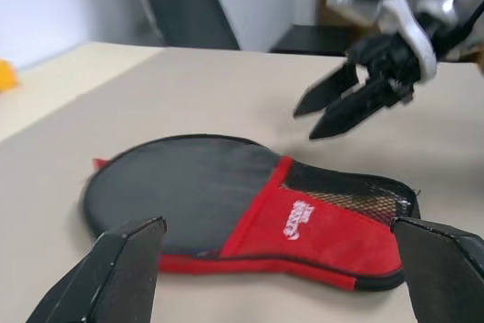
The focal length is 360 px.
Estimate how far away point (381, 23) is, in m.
0.301
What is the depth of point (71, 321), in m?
0.058
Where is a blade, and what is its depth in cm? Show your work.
Position in the image: (328, 90)
Opposite edges: (293, 114), (355, 71)
Apparent size = √((355 - 293)² + (114 - 71)²) = 75 px
Physical size ≈ 7.6 cm
Depth = focal length × physical size / apparent size = 360 × 7.6 / 75 = 36.5 cm
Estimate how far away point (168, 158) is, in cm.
36.1
